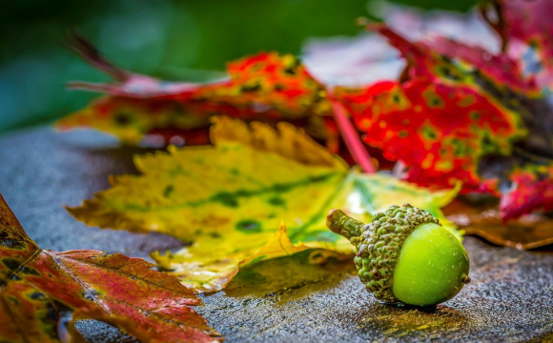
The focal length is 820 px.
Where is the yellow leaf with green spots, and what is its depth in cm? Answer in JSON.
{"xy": [245, 200], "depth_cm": 17.6}
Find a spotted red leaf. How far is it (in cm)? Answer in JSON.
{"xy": [201, 101], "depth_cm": 20.8}
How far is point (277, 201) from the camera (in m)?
0.178
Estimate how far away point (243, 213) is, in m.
0.173
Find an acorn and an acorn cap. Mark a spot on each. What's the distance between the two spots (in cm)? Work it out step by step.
Acorn: at (405, 255), depth ≈ 13.7 cm
Acorn cap: at (379, 243), depth ≈ 13.9 cm
Difference in the image plane ≈ 0.5 cm
Depth difference = 13.9 − 13.7 = 0.2 cm
Distance = √(difference in the image plane² + depth difference²) = √(0.5² + 0.2²) = 0.5 cm
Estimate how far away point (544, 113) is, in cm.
18.6
